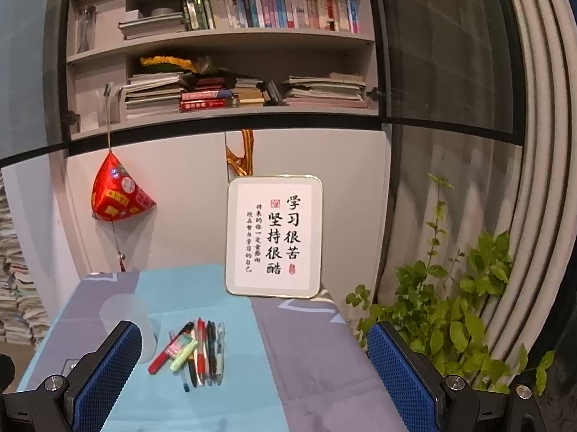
The white rounded-corner calligraphy board width? Use a full sentence.

The physical width of the white rounded-corner calligraphy board comes out to 7.5 in.

In this picture, how far from the camera is the green plant? Tell me briefly.

The green plant sits 23.4 in from the camera.

Work out how far the green plant at (x=434, y=312) is from the white rounded-corner calligraphy board at (x=274, y=216). Use a full sentence.

The distance separating the green plant at (x=434, y=312) and the white rounded-corner calligraphy board at (x=274, y=216) is roughly 18.7 in.

